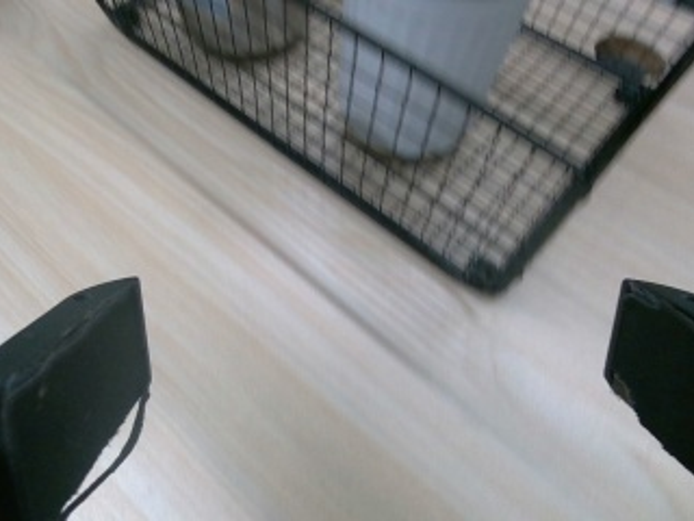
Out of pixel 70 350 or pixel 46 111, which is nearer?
pixel 70 350

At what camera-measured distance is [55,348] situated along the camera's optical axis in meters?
0.060

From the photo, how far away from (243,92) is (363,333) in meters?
0.176

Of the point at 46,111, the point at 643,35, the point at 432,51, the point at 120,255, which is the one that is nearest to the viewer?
the point at 432,51

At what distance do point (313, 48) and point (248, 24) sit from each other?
2.37 inches

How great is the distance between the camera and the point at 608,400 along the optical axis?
0.718ft

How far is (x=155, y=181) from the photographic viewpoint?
0.262m

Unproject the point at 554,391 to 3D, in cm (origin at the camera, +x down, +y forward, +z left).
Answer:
(6.0, 21.9, -9.5)

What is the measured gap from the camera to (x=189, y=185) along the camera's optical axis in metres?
0.263

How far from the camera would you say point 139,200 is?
25.5 centimetres

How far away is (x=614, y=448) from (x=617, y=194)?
0.147 meters

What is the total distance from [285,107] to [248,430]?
0.637 ft

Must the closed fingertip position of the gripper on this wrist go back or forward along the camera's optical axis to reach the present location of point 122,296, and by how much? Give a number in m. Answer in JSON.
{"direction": "back", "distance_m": 0.038}

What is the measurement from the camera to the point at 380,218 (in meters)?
0.252

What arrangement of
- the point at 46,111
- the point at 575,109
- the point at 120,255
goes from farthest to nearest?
the point at 575,109 > the point at 46,111 > the point at 120,255

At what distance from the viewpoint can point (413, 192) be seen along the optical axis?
0.269 meters

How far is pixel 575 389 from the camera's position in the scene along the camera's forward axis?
0.220m

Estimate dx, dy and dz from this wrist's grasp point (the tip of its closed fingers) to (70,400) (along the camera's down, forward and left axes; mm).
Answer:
(12, -51, 43)

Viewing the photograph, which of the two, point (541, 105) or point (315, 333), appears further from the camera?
point (541, 105)

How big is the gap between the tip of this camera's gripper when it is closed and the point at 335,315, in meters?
0.120

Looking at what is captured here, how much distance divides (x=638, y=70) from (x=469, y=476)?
0.304 meters

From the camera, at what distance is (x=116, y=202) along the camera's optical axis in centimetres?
25.4

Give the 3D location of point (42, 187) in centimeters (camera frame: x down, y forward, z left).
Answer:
(-4.1, 25.6, 17.0)

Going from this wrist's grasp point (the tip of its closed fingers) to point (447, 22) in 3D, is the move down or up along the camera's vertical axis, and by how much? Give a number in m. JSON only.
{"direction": "up", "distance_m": 0.109}

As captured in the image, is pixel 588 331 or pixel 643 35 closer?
pixel 588 331

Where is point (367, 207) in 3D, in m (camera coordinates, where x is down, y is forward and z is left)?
(-0.029, 0.255, -0.011)
